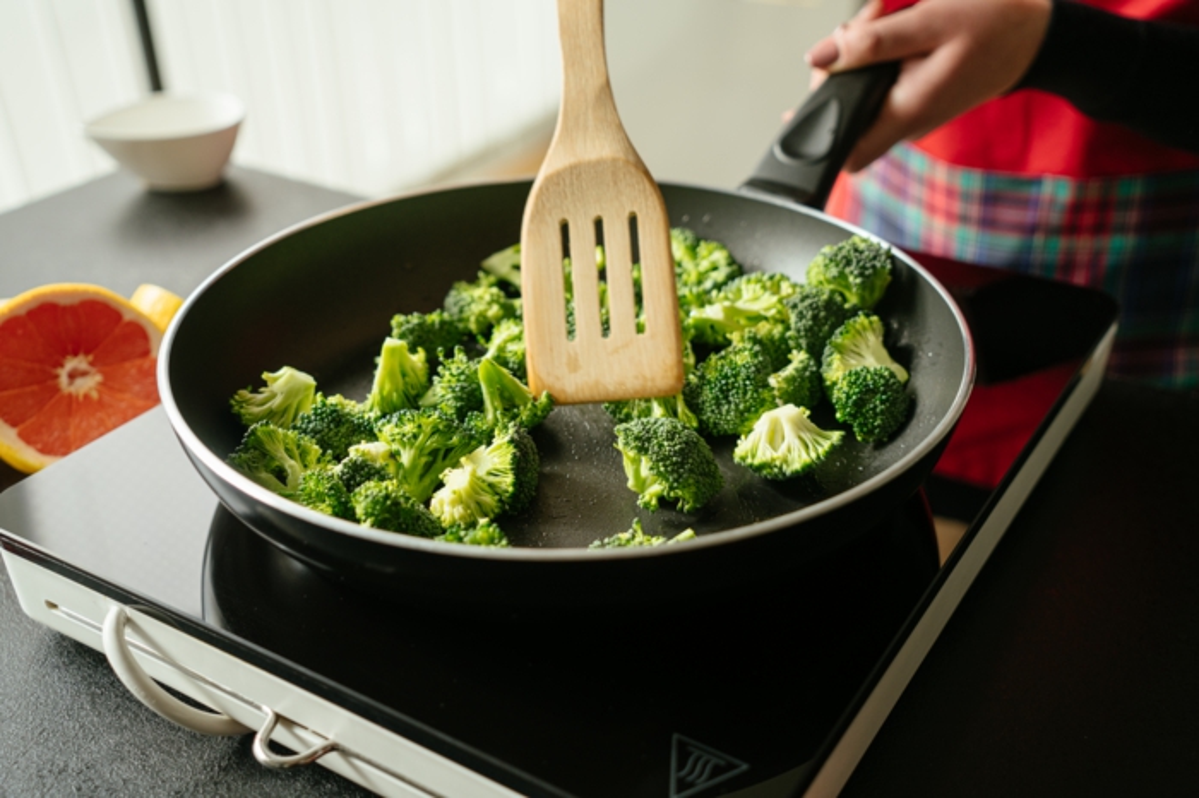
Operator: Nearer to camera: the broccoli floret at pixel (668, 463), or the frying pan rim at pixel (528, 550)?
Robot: the frying pan rim
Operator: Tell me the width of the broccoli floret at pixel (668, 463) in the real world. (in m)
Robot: 0.042 m
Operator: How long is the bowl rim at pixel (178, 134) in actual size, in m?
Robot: 0.090 m
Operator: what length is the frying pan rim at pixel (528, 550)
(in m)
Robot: 0.245 m
